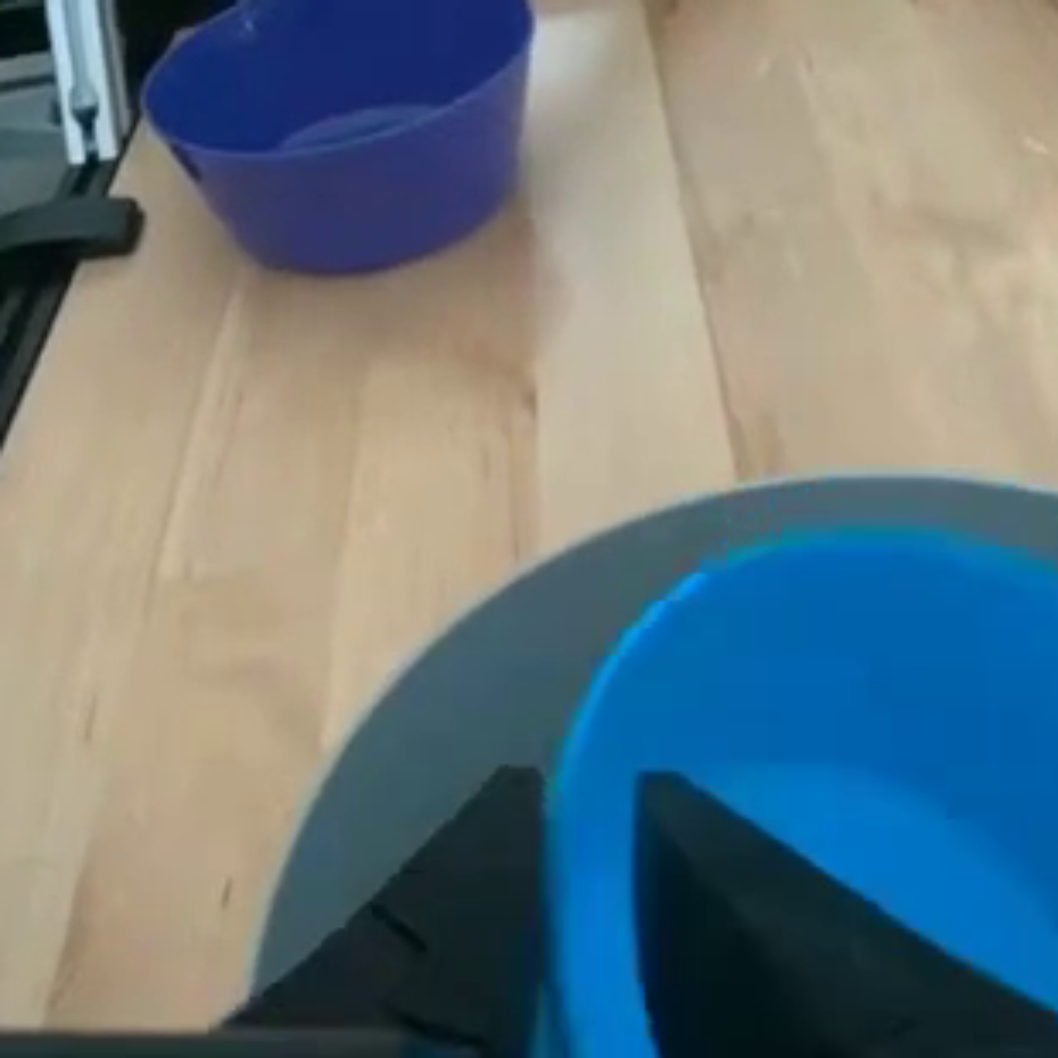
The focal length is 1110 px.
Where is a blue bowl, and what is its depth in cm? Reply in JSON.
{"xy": [329, 104], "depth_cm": 38.2}
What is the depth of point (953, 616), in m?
0.15
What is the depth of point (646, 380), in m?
0.28
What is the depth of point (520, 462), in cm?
27.2
